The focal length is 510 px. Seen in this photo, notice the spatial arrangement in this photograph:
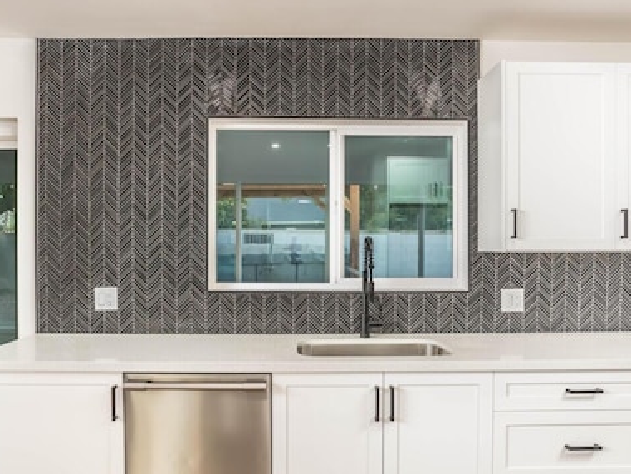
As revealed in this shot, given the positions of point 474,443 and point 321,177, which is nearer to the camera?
point 474,443

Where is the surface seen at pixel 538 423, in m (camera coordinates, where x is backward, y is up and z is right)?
(-2.05, -0.75, 0.89)

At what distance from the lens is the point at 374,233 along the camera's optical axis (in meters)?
2.74

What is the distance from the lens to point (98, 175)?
2.62 meters

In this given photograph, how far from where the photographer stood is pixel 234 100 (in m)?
2.67

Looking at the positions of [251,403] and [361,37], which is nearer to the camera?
[251,403]

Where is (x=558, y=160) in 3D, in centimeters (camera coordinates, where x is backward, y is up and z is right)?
(-241, 35, 112)

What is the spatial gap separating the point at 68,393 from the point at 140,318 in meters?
0.67

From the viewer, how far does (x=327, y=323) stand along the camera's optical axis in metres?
2.66

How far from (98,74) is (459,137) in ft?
6.23

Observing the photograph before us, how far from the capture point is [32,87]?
2627 millimetres

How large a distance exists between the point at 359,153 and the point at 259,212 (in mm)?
613

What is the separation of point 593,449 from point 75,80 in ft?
9.59

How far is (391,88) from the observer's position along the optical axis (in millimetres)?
2708

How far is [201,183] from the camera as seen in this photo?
2.66 metres

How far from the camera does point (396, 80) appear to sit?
271 cm

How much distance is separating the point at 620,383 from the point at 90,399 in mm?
2115

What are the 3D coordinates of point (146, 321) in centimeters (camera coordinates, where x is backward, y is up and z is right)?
(-261, -44, -87)

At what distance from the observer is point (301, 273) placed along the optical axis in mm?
2724

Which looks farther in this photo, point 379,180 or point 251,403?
point 379,180

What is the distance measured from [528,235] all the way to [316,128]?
3.85 ft
